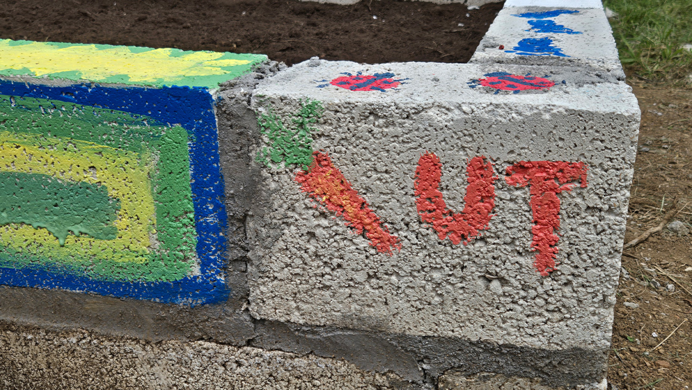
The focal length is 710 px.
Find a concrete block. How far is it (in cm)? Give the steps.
Pixel: (443, 202)
Edge pixels: (255, 193), (625, 210)
Size in the image = √((625 - 255)² + (210 - 193)²) = 370 px
True size ≈ 37.0 cm
Distance = focal length · true size / size in the image = 710 · 37.0 / 370 = 71.0 cm
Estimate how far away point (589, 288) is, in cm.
70.5
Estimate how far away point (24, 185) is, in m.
0.799
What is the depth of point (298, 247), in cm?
75.6
